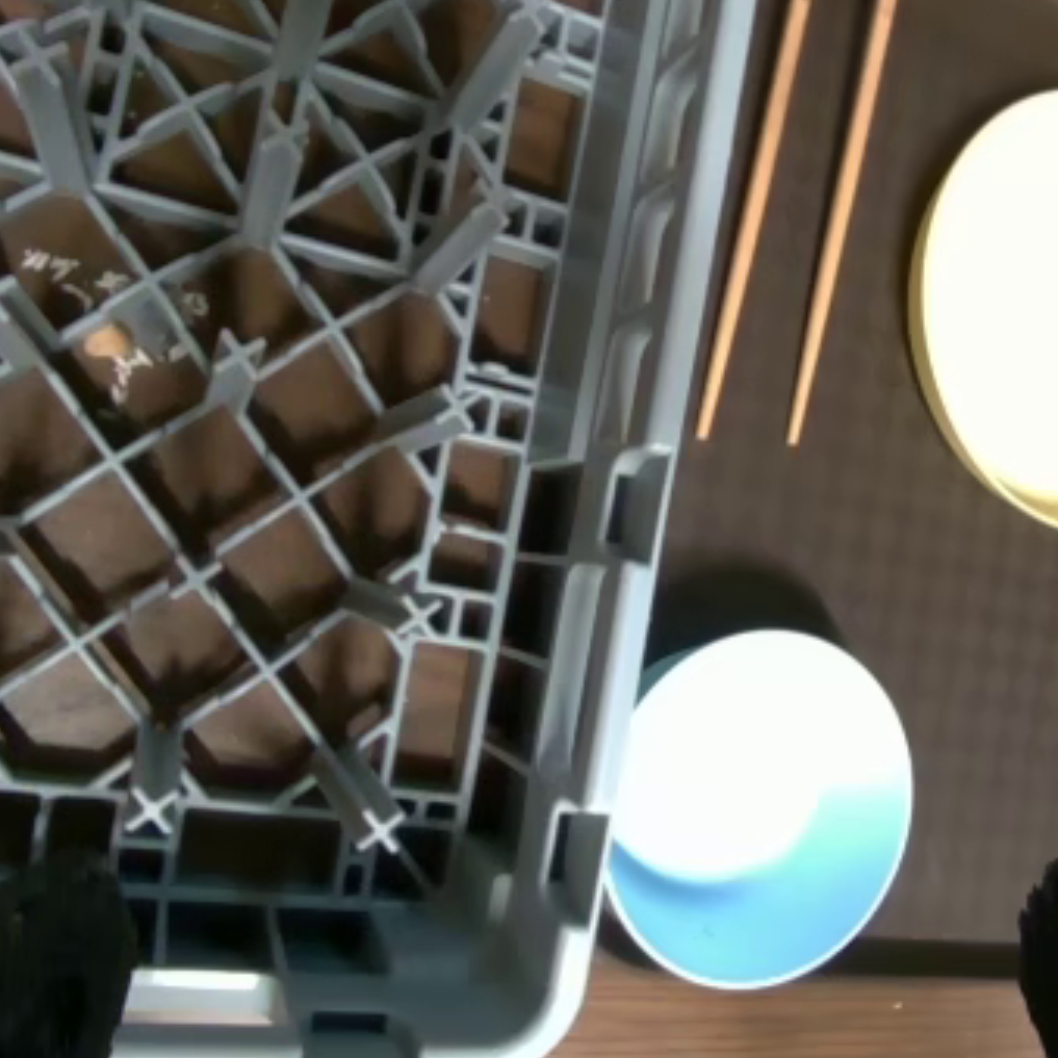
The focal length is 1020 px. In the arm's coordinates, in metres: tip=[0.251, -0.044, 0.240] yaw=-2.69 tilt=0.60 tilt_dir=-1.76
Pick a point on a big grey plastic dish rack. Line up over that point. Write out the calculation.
Big grey plastic dish rack: pixel (329, 981)
Spot straight below the gripper: (283, 665)
Offset right in the image ≈ 0.007 m
Offset up in the image ≈ -0.081 m
Image right, in the arm's axes = (cos(yaw), sin(yaw)) = (cos(-2.69), sin(-2.69)) = (-0.900, -0.436)
Image up, in the arm's axes = (-sin(yaw), cos(yaw)) = (0.436, -0.900)
Move = offset right · image right + offset up · image up = 0.007 · (-0.900, -0.436) + (-0.081) · (0.436, -0.900) = (-0.042, 0.070) m
New position = tip + move = (0.251, -0.044) + (-0.042, 0.070) = (0.209, 0.026) m
Length of the move = √((-0.042)² + 0.070²) = 0.082 m
Lined up to begin with (within 0.02 m)? 0.082 ≥ 0.02, so no
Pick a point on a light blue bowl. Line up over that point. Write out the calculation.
Light blue bowl: pixel (738, 919)
Spot straight below the gripper: (283, 665)
Offset right in the image ≈ 0.159 m
Offset up in the image ≈ -0.096 m
Image right, in the arm's axes = (cos(yaw), sin(yaw)) = (cos(-2.69), sin(-2.69)) = (-0.900, -0.436)
Image up, in the arm's axes = (-sin(yaw), cos(yaw)) = (0.436, -0.900)
Move = offset right · image right + offset up · image up = 0.159 · (-0.900, -0.436) + (-0.096) · (0.436, -0.900) = (-0.185, 0.017) m
New position = tip + move = (0.251, -0.044) + (-0.185, 0.017) = (0.066, -0.027) m
Length of the move = √((-0.185)² + 0.017²) = 0.186 m
Lined up to begin with (within 0.02 m)? 0.186 ≥ 0.02, so no
